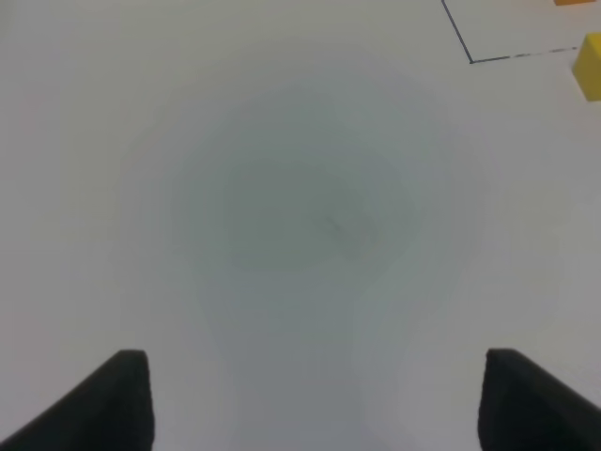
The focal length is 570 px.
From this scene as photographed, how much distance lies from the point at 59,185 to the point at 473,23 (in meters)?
0.401

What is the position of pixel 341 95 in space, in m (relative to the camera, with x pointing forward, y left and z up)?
(0.504, -0.037, 0.112)

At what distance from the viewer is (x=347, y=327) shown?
1.247 feet

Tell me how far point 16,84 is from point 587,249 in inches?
19.91

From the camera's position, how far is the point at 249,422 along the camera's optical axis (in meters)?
0.349

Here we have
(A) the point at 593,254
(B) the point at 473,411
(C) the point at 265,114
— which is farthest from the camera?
(C) the point at 265,114

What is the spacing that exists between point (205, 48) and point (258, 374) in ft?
1.079

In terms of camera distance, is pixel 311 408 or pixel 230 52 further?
pixel 230 52

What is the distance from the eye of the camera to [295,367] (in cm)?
36.6

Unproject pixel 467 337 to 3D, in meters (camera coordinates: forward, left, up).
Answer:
(0.372, -0.109, -0.075)

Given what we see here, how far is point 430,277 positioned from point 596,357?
11.2cm

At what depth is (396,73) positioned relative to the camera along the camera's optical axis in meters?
0.515

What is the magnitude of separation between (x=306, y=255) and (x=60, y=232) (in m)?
0.189

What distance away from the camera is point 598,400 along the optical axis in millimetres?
347

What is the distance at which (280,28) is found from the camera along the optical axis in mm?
561

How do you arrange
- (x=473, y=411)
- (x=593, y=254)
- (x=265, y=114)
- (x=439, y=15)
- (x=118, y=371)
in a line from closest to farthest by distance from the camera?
(x=118, y=371) < (x=473, y=411) < (x=593, y=254) < (x=265, y=114) < (x=439, y=15)

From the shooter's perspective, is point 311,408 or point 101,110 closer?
point 311,408

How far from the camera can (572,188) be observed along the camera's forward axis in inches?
17.10

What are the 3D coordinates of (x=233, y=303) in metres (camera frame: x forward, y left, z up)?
(0.394, 0.046, -0.056)

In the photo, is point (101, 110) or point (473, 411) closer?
point (473, 411)

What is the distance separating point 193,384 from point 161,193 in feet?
0.526

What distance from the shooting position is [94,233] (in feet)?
1.426

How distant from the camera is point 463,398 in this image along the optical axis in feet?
1.149
